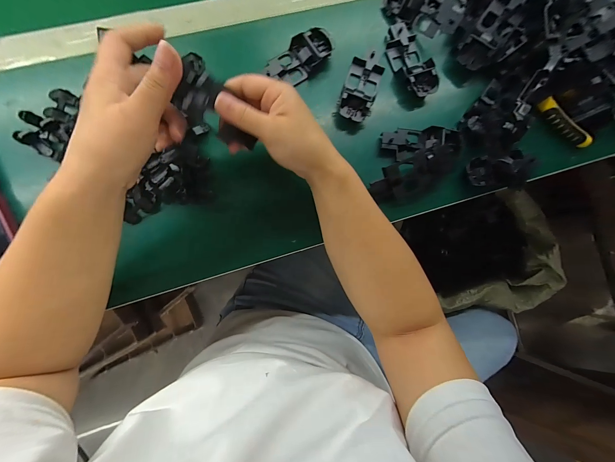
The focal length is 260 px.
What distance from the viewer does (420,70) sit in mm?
333

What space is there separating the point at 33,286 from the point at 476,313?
72.4cm

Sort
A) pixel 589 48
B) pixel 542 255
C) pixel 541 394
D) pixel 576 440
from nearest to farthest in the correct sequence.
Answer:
pixel 589 48, pixel 542 255, pixel 576 440, pixel 541 394

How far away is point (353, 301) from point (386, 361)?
0.239ft

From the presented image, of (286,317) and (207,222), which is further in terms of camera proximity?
(286,317)

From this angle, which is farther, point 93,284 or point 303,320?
point 303,320

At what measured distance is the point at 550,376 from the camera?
0.876 metres

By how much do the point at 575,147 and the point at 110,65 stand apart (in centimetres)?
52.9

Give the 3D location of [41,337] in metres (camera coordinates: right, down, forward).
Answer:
(-0.230, 0.092, 0.228)

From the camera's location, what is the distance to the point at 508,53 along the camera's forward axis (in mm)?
335

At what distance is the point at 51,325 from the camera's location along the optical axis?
0.230 meters

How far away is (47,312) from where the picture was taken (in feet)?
0.733

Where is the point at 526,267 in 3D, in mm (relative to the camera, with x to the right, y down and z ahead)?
(491, 82, 589)

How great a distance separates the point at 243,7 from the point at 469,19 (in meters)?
0.292

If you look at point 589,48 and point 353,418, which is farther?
point 589,48

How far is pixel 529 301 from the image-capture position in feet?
1.931

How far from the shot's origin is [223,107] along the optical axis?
22.8 cm

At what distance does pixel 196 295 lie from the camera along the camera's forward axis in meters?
0.986

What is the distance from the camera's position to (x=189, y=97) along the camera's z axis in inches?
8.92

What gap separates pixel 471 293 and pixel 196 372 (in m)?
0.567

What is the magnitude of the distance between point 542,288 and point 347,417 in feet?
1.928

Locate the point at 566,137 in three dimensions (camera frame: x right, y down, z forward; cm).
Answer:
(34.0, -12.2, 34.5)

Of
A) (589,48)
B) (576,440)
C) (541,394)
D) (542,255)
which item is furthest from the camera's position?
(541,394)
